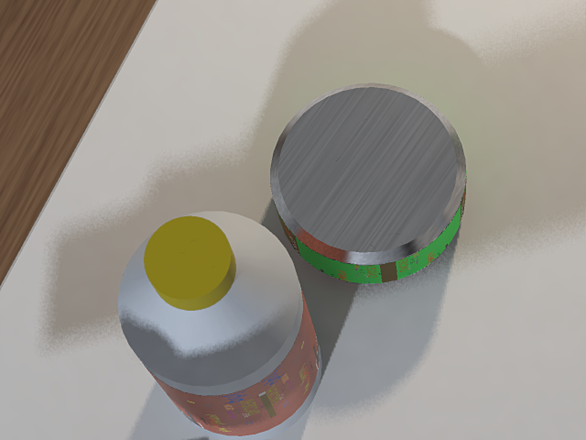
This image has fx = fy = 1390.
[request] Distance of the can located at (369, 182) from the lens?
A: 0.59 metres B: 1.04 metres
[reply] A
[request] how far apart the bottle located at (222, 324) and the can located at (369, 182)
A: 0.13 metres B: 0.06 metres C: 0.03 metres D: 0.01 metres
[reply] A
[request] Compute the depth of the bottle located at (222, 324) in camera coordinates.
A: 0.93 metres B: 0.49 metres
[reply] B
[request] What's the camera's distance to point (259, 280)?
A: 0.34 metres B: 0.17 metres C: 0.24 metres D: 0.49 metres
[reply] D
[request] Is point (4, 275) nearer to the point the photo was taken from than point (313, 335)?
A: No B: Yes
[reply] A
